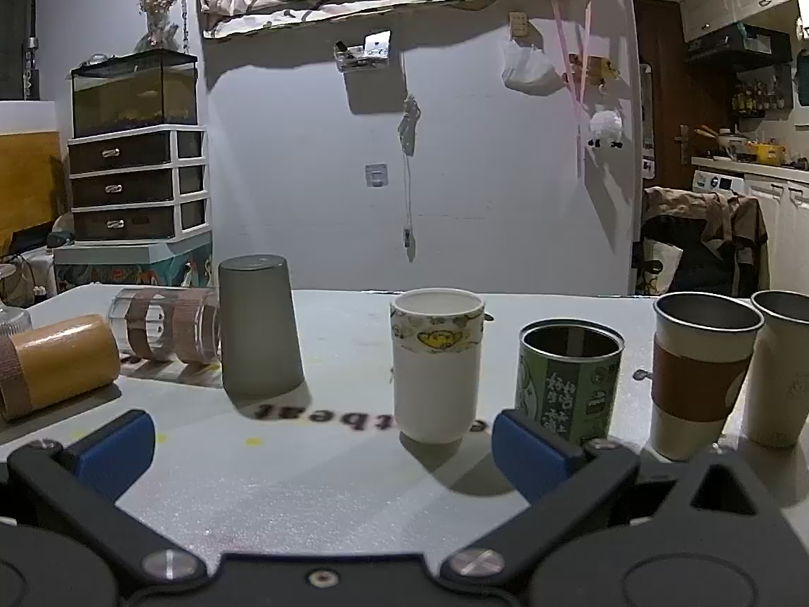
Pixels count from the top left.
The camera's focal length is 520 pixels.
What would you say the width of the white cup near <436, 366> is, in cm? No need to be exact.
Maybe 6 centimeters.
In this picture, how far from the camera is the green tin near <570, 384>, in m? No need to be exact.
0.29 meters, roughly.
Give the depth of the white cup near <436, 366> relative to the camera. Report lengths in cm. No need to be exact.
I'd estimate 33 centimeters.
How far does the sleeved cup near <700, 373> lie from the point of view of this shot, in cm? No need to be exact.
26 centimeters, roughly.
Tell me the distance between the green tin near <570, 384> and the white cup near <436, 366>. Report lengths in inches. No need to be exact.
I get 3 inches.
